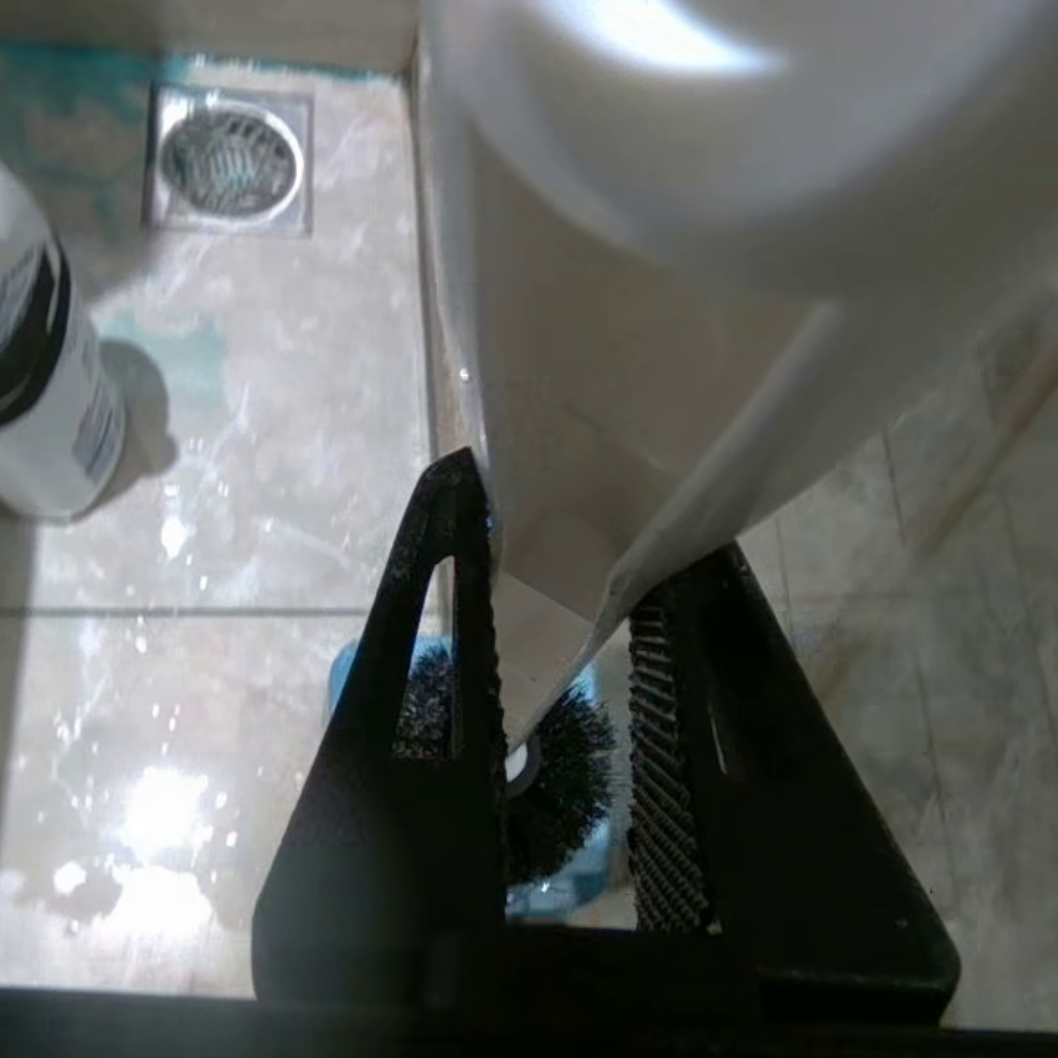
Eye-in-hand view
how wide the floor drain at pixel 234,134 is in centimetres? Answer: Around 9.2 centimetres across.
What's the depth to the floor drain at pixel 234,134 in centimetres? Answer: Roughly 59.7 centimetres from the viewpoint.
